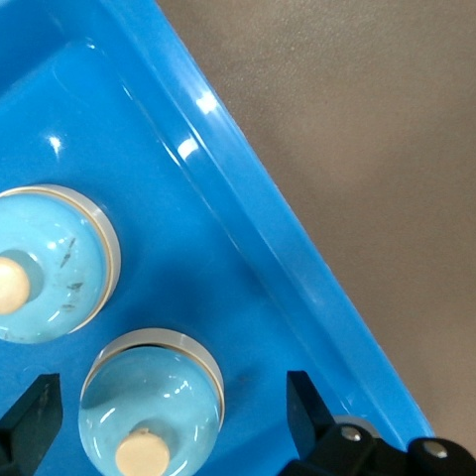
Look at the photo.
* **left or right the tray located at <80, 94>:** left
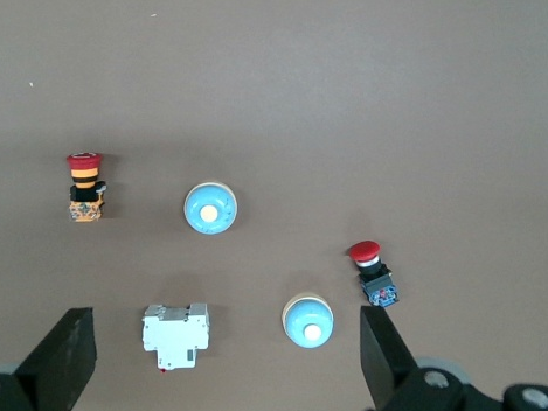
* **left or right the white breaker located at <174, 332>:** left
